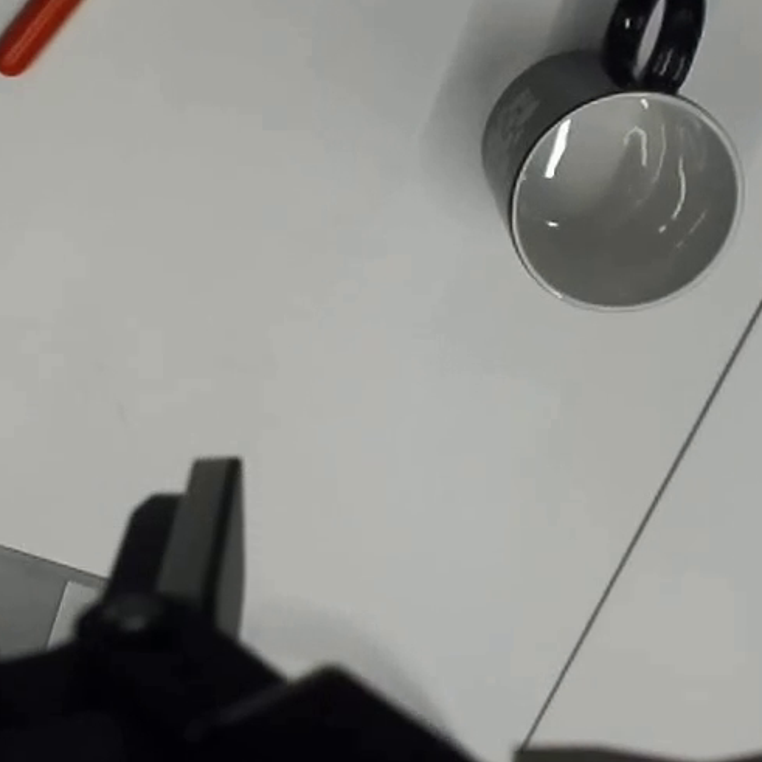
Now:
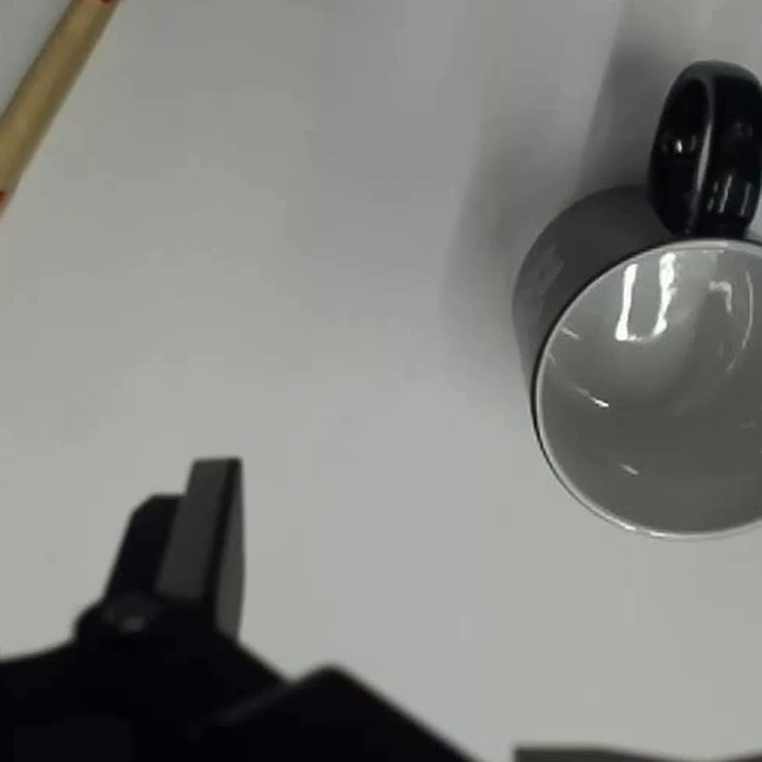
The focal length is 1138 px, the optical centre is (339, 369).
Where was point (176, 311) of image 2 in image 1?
[215, 110]
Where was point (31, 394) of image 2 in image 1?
[86, 168]
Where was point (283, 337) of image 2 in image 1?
[300, 141]
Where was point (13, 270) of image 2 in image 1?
[83, 62]
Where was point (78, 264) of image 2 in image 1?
[139, 63]
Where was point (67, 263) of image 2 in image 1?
[130, 60]
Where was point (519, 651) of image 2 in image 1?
[452, 409]
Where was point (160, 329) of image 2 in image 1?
[201, 125]
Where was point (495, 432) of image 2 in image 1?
[457, 234]
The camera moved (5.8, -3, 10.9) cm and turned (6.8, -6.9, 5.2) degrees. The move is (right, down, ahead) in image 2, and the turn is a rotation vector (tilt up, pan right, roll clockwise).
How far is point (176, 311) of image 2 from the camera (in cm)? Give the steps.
Same point in image 1: (215, 110)
Lens distortion: small
Corrected for the turn = (215, 110) rotated by (-6.8, 6.9, -5.2) degrees = (337, 256)
Shift in x = 337 − 176 = 161 px
Pixels from centre = 337 − 339 = -2 px
Depth = (focal length × move right − pixels from centre × move ahead) / shift = (1138 × 5.8 − (-2) × 10.9) / 161 = (6600.4 − (-21.8)) / 161 = 6622.2 / 161 = 41.1 cm
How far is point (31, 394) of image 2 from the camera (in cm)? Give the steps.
Same point in image 1: (86, 168)
Lens distortion: small
Corrected for the turn = (86, 168) rotated by (-6.8, 6.9, -5.2) degrees = (218, 324)
Shift in x = 218 − 31 = 187 px
Pixels from centre = 218 − 339 = -121 px
Depth = (focal length × move right − pixels from centre × move ahead) / shift = (1138 × 5.8 − (-121) × 10.9) / 187 = (6600.4 − (-1318.9)) / 187 = 7919.3 / 187 = 42.3 cm
